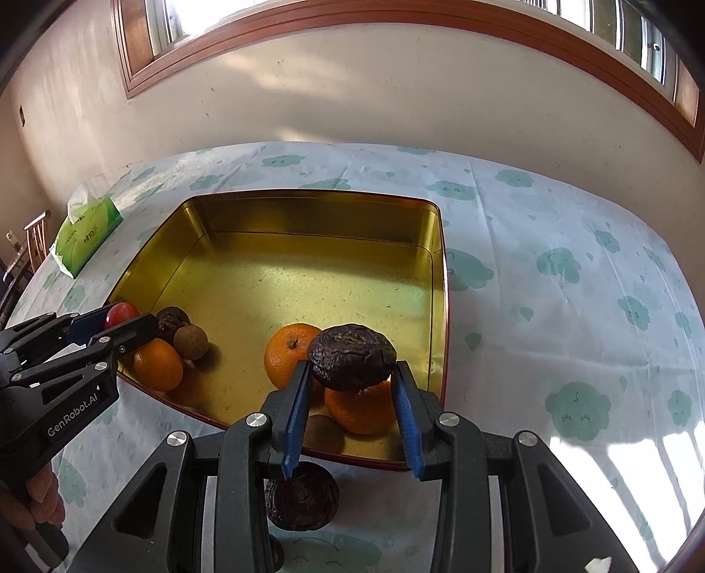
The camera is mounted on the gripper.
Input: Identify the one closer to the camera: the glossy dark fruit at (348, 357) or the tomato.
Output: The glossy dark fruit
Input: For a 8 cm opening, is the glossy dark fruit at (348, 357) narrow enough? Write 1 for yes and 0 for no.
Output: 1
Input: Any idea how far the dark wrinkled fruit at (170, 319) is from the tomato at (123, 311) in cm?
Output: 3.9 cm
